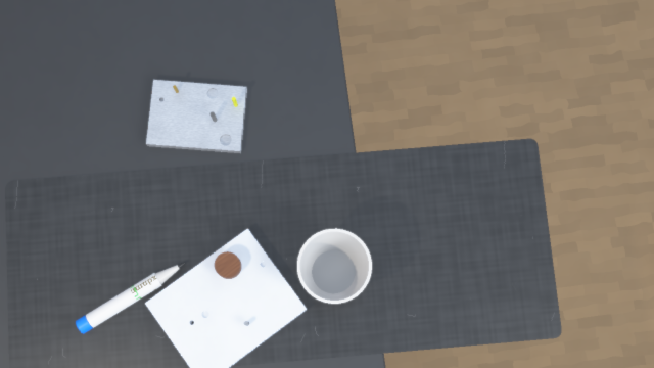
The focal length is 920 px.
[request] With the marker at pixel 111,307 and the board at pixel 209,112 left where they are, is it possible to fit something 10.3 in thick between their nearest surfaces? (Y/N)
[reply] N
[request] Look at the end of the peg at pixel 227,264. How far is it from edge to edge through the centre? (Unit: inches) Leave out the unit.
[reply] 1.1
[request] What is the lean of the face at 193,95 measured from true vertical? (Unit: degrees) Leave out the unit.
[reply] 90
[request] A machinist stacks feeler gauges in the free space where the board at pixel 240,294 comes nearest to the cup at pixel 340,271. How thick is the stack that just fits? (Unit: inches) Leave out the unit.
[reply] 0.8
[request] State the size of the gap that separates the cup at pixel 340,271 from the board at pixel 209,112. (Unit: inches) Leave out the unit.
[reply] 5.7
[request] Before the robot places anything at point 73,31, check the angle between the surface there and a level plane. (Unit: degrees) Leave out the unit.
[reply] 0
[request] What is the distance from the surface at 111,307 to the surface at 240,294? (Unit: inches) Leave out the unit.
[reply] 5.7
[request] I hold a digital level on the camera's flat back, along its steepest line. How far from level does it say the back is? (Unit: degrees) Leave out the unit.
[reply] 10
